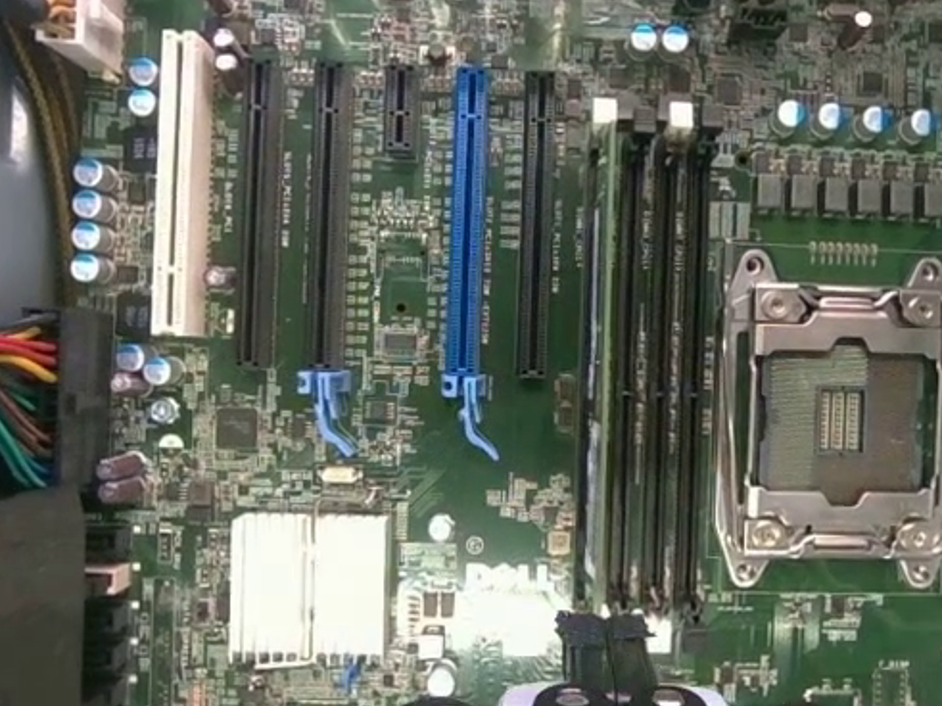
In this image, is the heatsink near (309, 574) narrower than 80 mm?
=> yes
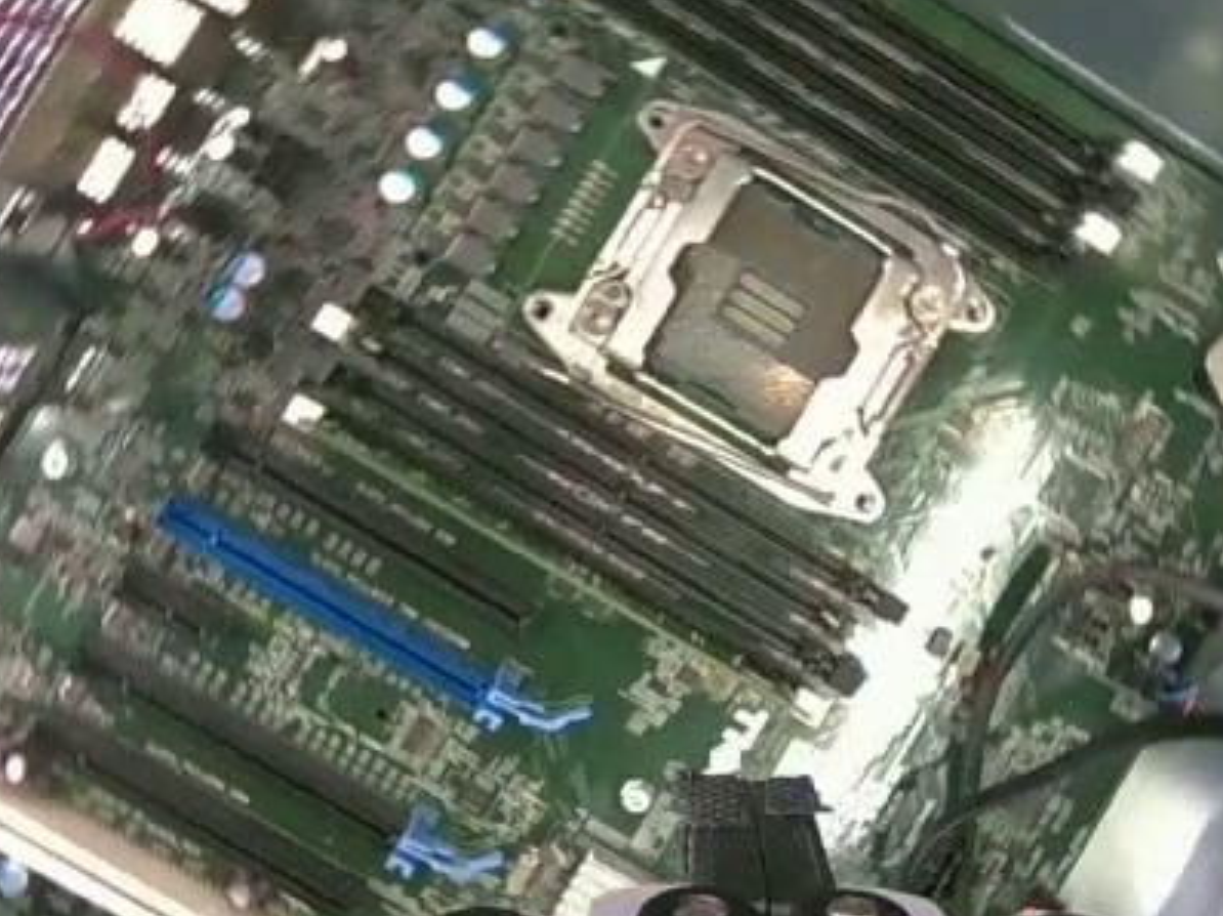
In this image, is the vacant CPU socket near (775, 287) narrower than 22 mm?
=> no
